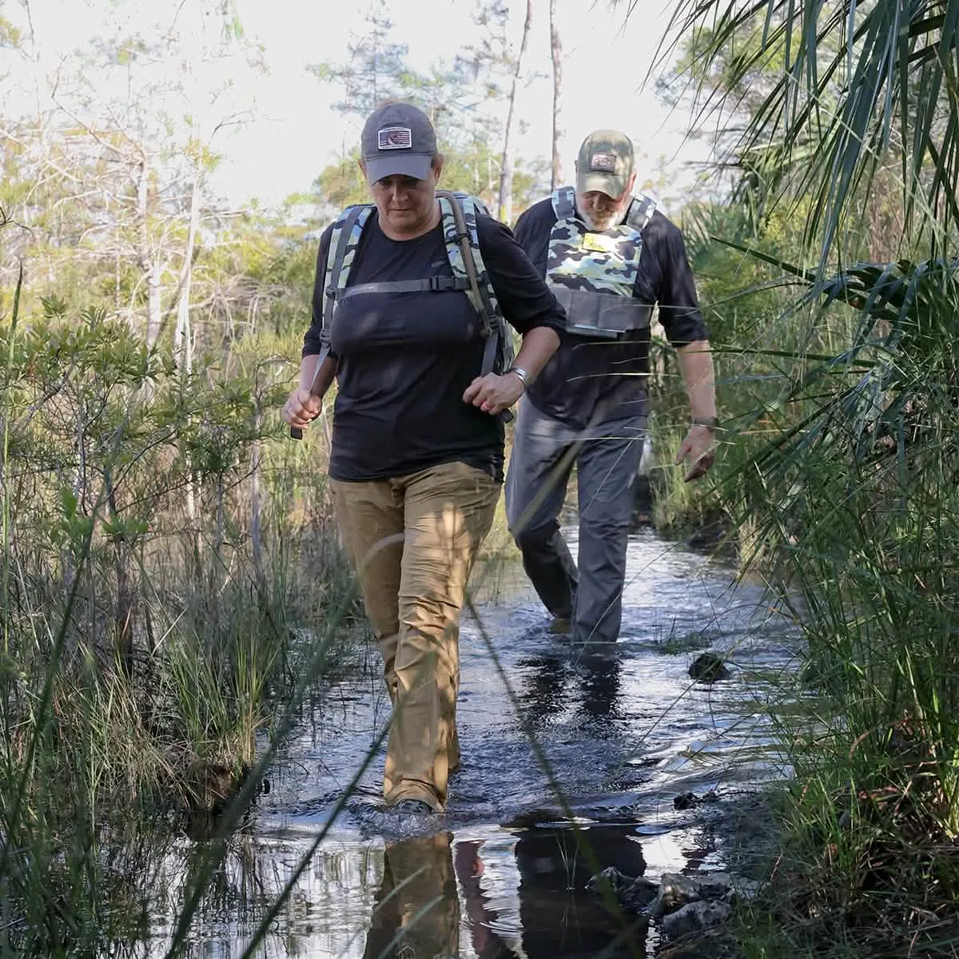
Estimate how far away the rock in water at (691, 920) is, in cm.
348.4
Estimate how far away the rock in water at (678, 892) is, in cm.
363.7
